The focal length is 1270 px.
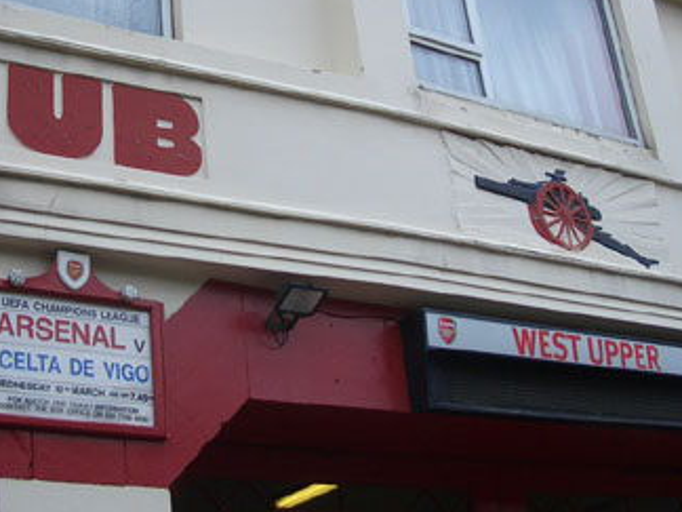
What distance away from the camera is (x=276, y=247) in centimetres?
660

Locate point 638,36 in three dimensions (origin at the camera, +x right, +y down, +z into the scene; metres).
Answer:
(2.23, -1.64, 9.43)

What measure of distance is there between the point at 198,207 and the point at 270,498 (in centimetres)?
196

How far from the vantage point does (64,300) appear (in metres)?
5.92

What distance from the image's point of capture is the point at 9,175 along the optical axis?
5.89 m

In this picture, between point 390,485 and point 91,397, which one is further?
point 390,485

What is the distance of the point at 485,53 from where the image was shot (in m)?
8.56

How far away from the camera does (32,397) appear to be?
18.5 feet

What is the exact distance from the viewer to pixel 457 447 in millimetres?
7975

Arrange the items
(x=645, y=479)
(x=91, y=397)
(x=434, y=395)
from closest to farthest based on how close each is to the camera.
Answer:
1. (x=91, y=397)
2. (x=434, y=395)
3. (x=645, y=479)

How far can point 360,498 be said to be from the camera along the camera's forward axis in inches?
307

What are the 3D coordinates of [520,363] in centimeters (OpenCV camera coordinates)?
(104, 62, 734)

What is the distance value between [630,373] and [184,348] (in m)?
3.00

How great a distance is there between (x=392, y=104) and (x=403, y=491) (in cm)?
242

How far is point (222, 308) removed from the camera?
21.3 feet

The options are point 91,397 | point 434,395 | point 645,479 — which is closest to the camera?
point 91,397

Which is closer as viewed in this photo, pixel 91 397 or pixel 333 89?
pixel 91 397

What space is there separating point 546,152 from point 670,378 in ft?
5.32

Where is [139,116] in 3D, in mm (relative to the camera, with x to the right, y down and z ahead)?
(-1045, -722, 6538)

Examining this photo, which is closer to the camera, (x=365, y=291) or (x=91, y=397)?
(x=91, y=397)

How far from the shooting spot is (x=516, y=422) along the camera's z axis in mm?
7405

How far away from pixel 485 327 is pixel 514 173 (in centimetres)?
127

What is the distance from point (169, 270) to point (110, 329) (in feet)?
1.61
